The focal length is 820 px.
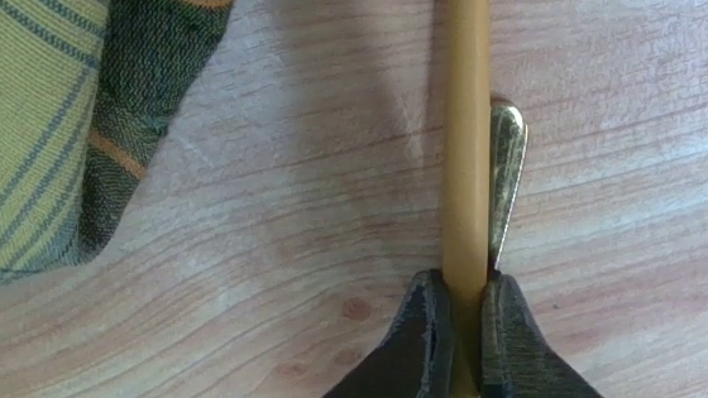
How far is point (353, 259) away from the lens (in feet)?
0.496

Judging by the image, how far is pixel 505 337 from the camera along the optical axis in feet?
0.358

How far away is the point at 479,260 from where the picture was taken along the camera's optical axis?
136mm

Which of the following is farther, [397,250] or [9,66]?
[397,250]

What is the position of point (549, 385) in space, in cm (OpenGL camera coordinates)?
(2.2, -2.1, -9.1)

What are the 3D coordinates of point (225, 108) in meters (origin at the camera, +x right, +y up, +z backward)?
(-0.021, 0.015, -0.141)

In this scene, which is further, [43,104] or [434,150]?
[434,150]

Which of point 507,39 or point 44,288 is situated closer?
point 507,39

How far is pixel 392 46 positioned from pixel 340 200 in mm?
29

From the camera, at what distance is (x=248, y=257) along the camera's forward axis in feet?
0.499

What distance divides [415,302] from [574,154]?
1.55 inches

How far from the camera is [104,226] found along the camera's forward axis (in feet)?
0.439

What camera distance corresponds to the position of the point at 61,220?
12.3 cm

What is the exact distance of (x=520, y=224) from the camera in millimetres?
147

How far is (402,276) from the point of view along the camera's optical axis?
152mm

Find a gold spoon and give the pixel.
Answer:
(470, 18)

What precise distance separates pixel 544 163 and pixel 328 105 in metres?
0.039

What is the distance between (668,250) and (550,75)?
0.042 m
